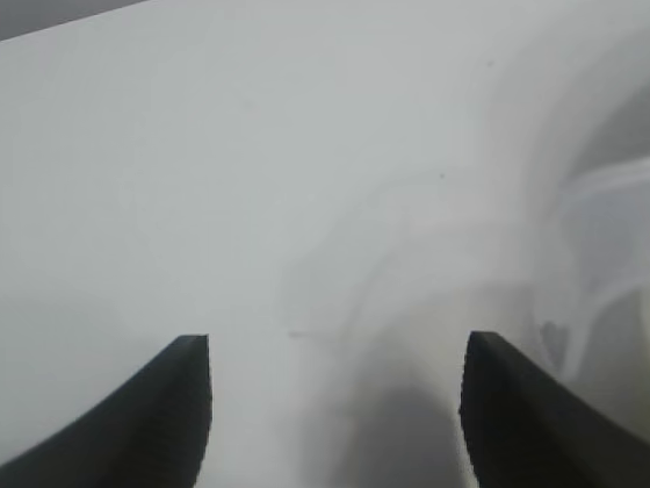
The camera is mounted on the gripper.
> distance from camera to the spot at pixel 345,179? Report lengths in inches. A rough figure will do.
The spot at pixel 345,179 sits about 9in away.
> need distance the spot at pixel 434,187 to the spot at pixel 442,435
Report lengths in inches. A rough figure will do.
It comes to 3in.
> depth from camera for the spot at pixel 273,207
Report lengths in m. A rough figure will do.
Depth: 0.22m.
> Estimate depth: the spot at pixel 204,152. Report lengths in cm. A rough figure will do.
That's 25cm.
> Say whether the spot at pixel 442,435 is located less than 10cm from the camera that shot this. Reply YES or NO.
NO
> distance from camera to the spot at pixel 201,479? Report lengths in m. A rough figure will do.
The spot at pixel 201,479 sits about 0.16m away.
